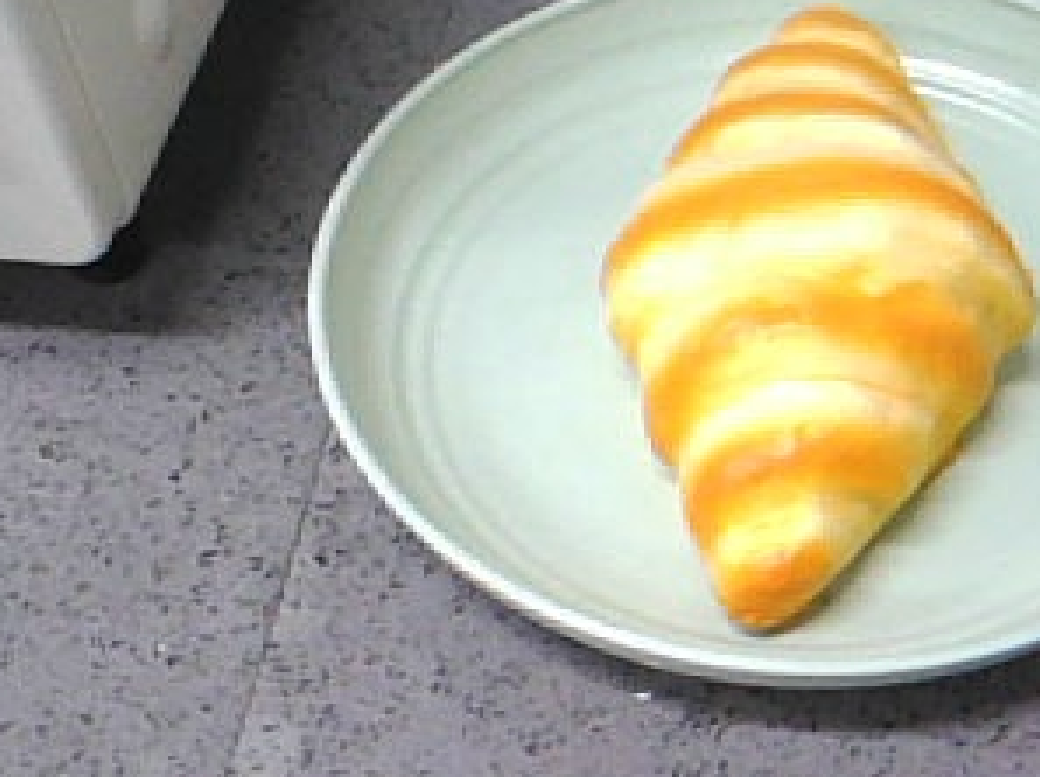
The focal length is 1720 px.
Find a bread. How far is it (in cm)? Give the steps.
Pixel: (810, 302)
Edges: (661, 461), (948, 145)
Size in the image = √((948 − 661)² + (461 − 145)²) = 427 px
Actual size ≈ 8.3 cm
Distance from the camera = focal length × actual size ÷ size in the image = 1720 × 8.3 ÷ 427 = 33.4 cm
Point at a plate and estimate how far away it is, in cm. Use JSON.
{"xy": [467, 358], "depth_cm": 36.0}
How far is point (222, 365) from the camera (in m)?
0.37
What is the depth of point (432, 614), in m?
0.33
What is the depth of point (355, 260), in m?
0.35
